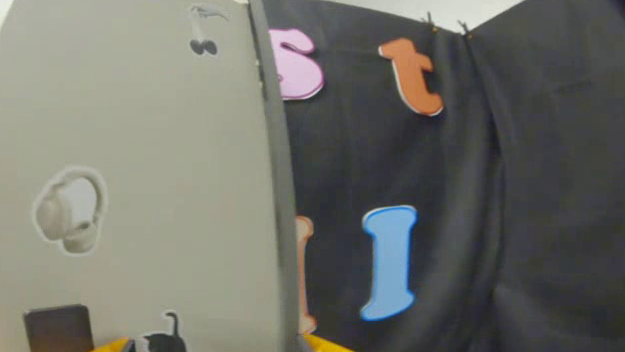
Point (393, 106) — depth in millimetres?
Looks like 841 mm.
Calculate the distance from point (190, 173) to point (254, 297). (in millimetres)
It's about 142 mm.
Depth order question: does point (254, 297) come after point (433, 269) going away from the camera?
no
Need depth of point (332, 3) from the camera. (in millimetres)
858 mm.
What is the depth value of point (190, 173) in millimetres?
235 mm, roughly.
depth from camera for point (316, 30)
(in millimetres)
808 mm.
